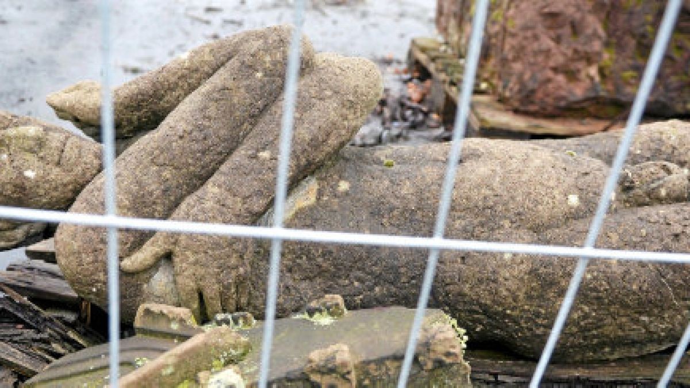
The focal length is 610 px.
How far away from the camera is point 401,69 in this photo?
550cm

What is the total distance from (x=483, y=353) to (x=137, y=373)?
1177 millimetres

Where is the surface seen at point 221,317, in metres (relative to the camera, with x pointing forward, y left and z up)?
(1.65, 0.34, -0.33)

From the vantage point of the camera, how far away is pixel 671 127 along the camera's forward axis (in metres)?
2.24

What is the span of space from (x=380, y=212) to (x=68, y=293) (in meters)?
1.22

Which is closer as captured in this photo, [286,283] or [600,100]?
[286,283]

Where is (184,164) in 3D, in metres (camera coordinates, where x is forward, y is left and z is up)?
(1.79, 0.47, 0.09)

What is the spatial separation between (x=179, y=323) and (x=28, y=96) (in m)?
3.05

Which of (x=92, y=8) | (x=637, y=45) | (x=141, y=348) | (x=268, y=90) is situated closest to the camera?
(x=141, y=348)

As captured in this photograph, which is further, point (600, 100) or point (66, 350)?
point (600, 100)

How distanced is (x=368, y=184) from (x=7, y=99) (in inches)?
120

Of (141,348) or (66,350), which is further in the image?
(66,350)

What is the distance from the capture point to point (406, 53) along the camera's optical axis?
5805 mm

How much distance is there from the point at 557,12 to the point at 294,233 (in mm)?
2737

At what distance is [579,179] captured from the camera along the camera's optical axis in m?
1.95

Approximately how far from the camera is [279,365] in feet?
4.80

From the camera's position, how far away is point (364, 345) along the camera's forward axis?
1516 millimetres

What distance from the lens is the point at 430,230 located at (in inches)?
75.2

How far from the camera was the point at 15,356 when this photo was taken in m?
1.88

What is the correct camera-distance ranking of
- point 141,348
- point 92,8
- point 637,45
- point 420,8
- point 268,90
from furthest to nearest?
point 420,8, point 92,8, point 637,45, point 268,90, point 141,348

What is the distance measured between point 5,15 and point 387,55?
10.8 ft

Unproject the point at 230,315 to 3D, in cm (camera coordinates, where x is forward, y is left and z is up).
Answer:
(166, 31, -33)

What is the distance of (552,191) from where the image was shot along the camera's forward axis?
1896mm
